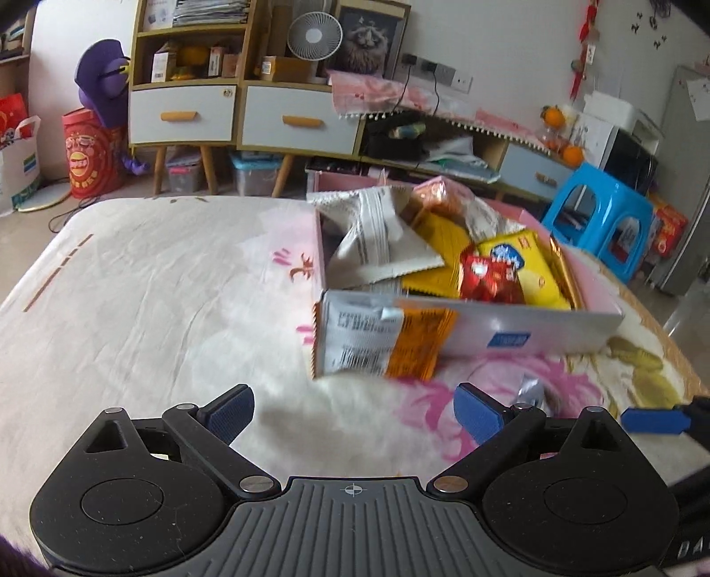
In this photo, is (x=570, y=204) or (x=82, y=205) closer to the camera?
(x=82, y=205)

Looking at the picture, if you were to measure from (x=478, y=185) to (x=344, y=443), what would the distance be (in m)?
1.185

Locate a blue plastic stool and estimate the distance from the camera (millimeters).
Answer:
(603, 218), 848 millimeters

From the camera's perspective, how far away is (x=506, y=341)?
202 millimetres

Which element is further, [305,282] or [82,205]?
[82,205]

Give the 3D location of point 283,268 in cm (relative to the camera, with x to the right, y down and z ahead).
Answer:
(-5.5, -3.0, 25.1)

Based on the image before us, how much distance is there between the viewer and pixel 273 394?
0.166 metres

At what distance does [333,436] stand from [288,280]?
0.126 metres

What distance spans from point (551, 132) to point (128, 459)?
5.464 feet

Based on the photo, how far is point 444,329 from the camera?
17.6cm

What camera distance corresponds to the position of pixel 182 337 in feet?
0.590

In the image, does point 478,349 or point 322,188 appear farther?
point 322,188

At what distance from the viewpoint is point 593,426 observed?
74 millimetres

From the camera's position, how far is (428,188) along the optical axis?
27.2 centimetres

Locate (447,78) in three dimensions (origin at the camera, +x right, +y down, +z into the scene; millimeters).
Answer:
(373, -923, 1064)

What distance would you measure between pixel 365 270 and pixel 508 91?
4.709ft

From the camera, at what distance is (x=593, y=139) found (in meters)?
1.049

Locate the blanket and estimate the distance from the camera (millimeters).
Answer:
(155,310), 190 millimeters

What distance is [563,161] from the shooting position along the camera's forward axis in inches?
42.62
